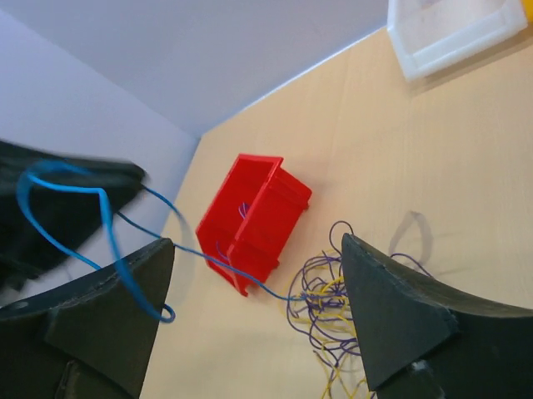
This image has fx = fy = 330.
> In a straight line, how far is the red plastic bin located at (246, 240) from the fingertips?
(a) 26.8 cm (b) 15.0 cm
a
